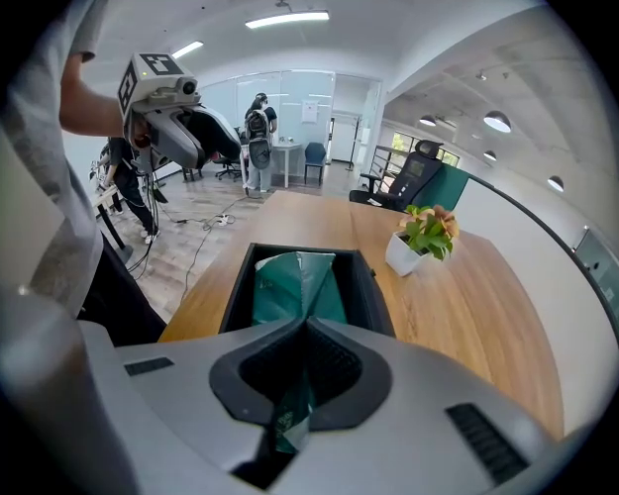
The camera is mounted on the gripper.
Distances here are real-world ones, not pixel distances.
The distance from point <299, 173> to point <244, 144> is 142 cm.
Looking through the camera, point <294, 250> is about 17 cm away.
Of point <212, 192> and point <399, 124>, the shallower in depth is point <212, 192>.
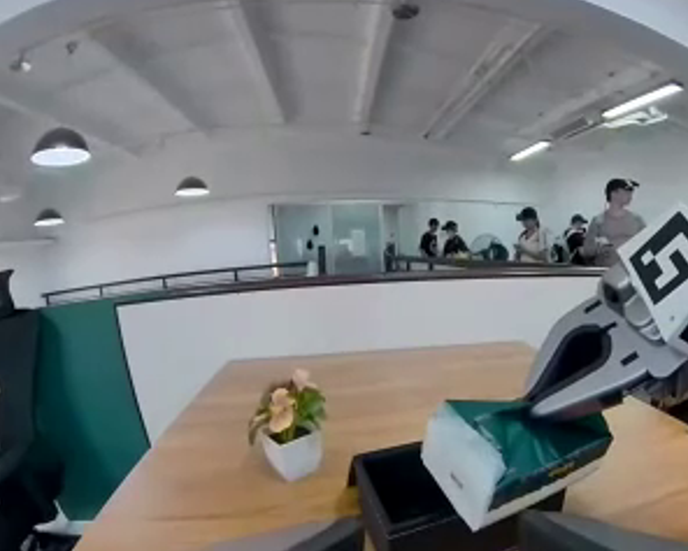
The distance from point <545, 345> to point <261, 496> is 42 cm.
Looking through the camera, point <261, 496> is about 44 cm away.
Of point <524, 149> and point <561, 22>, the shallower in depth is point <561, 22>.
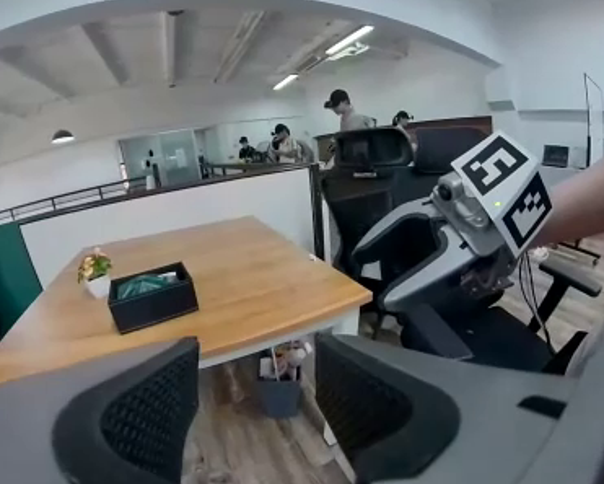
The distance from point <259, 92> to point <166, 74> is 260 cm.
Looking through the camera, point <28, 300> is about 96 cm away.
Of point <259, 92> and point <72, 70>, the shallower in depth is point <72, 70>.
